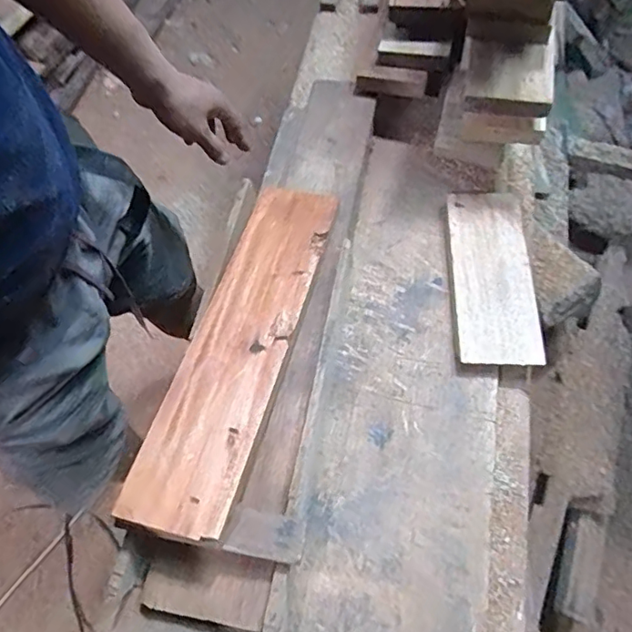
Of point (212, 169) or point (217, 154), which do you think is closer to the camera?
point (217, 154)

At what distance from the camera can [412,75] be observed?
0.838 meters

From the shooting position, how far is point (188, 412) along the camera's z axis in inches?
22.40

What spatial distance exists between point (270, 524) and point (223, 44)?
1.902 m

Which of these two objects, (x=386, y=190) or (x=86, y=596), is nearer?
(x=386, y=190)

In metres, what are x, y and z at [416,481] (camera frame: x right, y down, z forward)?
(0.119, 0.195, 0.649)

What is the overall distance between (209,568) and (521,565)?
345mm

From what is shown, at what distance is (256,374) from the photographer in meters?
0.591

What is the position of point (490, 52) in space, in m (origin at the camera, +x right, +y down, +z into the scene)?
(0.231, -0.349, 0.729)

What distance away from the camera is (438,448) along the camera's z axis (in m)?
0.667

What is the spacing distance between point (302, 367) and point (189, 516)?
0.713 feet

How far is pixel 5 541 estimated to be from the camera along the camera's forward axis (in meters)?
1.225

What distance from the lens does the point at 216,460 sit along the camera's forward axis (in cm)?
53.9

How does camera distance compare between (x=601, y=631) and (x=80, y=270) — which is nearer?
(x=80, y=270)

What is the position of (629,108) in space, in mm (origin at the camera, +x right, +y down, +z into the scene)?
(1016, -671, 1784)

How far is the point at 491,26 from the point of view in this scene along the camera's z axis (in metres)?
0.726

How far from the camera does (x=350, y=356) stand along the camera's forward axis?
728 millimetres

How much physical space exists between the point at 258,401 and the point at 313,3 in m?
1.910

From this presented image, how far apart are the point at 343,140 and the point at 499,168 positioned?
25.1 cm

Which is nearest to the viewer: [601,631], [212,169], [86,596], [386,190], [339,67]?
[386,190]

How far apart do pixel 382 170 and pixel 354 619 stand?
636 millimetres

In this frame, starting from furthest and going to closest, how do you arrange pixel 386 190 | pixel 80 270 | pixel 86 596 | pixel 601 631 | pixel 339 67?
pixel 601 631, pixel 86 596, pixel 339 67, pixel 386 190, pixel 80 270

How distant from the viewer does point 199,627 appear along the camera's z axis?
21.37 inches
